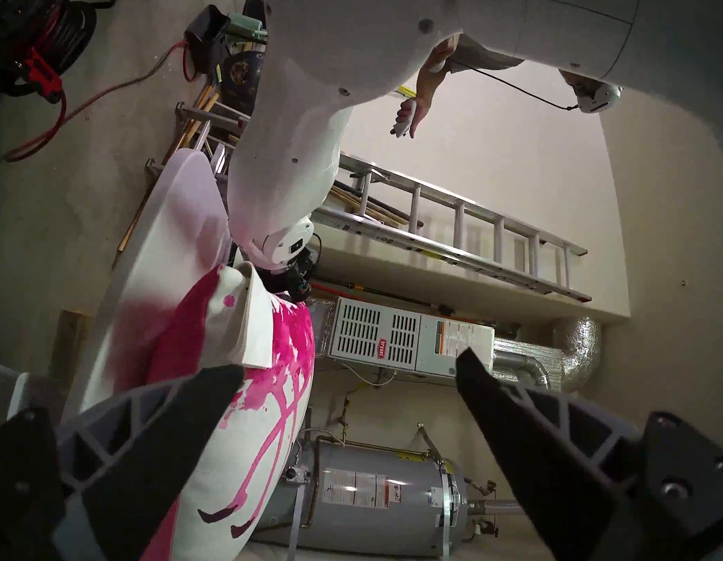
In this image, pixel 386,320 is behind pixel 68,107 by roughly 1.14 m.
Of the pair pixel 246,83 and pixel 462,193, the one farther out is pixel 462,193.
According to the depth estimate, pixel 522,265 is 2.20 m from the camera.
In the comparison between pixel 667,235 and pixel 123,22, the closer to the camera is pixel 123,22.
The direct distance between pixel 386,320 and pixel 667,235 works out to 2.09 m.
